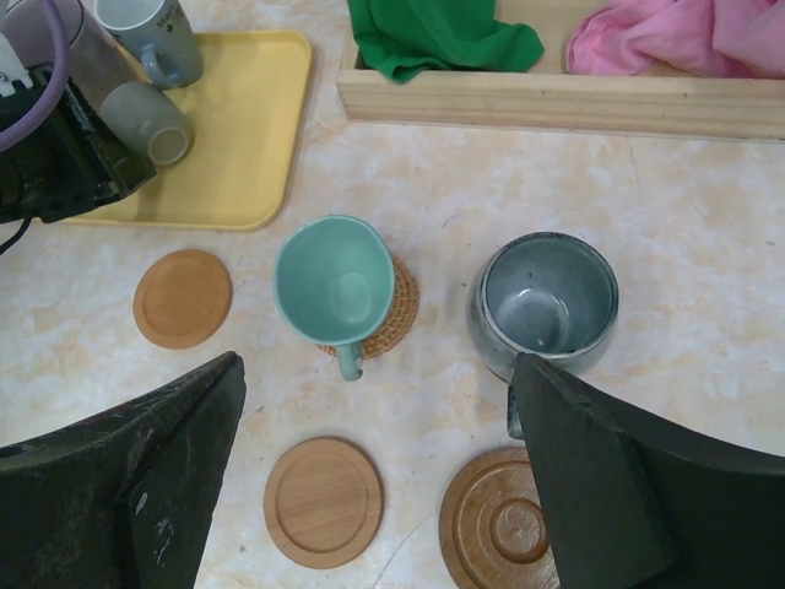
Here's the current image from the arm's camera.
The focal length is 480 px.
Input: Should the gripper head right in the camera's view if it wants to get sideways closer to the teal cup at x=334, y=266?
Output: no
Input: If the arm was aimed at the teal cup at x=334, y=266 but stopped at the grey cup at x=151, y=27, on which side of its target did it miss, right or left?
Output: left
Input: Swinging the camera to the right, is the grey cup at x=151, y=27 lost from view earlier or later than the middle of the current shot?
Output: earlier
